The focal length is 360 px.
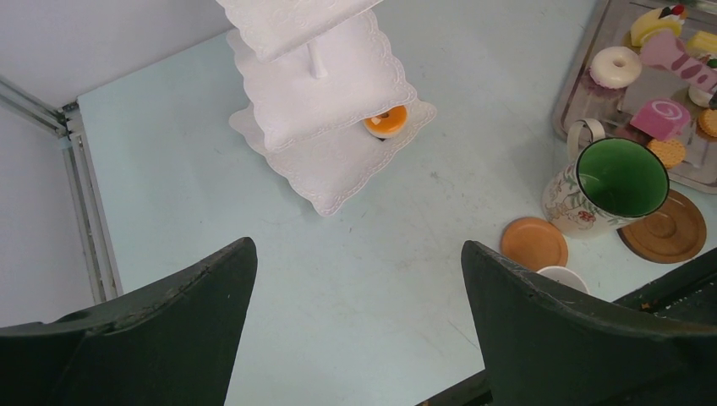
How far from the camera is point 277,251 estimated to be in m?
0.539

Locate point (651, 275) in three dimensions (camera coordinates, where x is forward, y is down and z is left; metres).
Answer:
(0.486, 0.096, -0.393)

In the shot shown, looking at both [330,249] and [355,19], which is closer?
[355,19]

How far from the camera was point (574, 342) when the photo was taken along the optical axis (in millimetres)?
73

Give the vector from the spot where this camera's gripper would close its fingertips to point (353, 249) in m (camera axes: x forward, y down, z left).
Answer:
(0.382, 0.048, 0.009)

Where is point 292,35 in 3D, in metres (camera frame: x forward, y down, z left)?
(0.335, -0.155, 0.064)

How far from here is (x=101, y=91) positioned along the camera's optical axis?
65.8 cm

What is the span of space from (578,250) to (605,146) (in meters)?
0.148

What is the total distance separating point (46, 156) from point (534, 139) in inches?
32.15

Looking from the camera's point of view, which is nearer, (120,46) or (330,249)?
(330,249)

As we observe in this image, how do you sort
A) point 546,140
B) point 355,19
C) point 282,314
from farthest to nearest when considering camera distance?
point 546,140 → point 282,314 → point 355,19

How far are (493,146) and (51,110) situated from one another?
778 millimetres

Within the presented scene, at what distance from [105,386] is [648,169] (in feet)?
1.784

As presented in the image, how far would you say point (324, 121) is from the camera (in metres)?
0.444

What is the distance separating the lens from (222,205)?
1.867 feet

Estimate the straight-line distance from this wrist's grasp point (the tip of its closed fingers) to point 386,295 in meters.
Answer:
0.376

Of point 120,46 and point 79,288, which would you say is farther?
point 120,46

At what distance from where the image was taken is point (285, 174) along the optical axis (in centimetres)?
55.5

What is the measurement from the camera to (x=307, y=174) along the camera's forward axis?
558mm

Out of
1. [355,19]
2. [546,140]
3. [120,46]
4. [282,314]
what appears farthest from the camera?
[120,46]

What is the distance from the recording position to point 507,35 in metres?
0.622

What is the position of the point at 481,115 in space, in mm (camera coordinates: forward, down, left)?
(580, -142, -193)

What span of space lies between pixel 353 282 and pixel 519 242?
239mm

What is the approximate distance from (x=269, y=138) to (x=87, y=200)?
1.344 ft

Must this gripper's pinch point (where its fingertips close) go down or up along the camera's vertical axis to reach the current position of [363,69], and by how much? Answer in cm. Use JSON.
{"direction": "up", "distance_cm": 18.9}

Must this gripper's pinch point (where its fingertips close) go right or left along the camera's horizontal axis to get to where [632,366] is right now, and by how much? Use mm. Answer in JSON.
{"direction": "right", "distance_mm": 46}

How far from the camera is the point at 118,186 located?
59.6 cm
